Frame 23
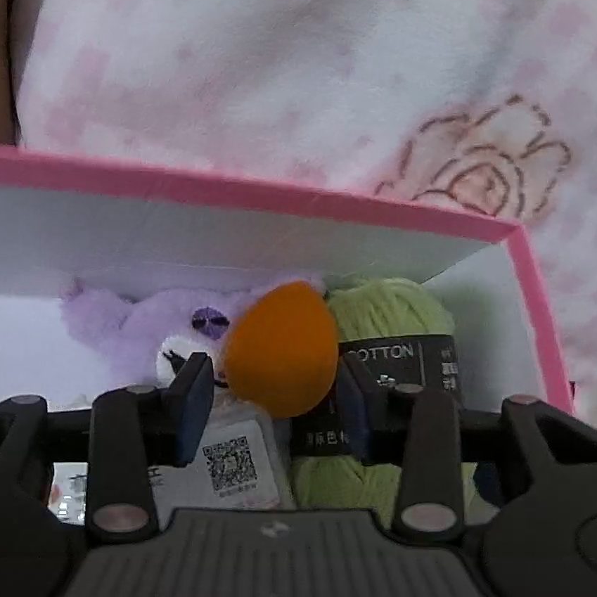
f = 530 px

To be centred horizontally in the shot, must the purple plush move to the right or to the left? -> right
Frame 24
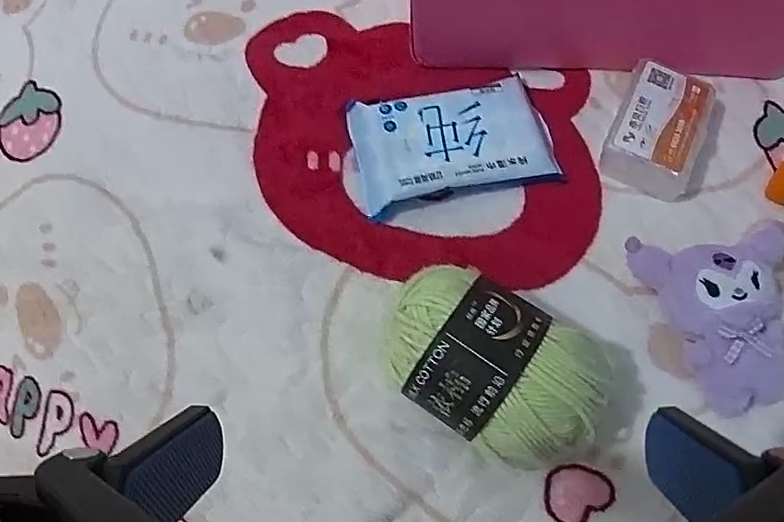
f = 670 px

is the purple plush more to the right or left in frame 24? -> right
